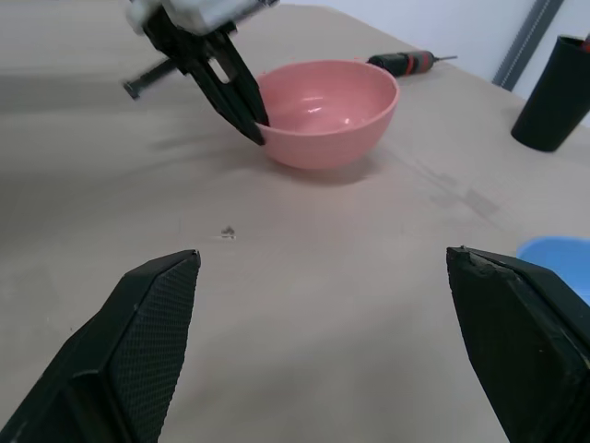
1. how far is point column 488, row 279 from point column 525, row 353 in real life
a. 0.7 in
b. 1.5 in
a
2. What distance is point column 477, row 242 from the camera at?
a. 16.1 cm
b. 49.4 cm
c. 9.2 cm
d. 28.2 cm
d
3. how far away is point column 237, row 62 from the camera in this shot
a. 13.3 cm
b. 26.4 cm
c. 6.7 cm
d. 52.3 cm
b
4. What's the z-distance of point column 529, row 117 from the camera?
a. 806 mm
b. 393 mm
b
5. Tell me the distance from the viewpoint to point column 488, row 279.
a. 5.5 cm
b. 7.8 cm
b
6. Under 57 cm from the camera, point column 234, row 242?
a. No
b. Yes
b
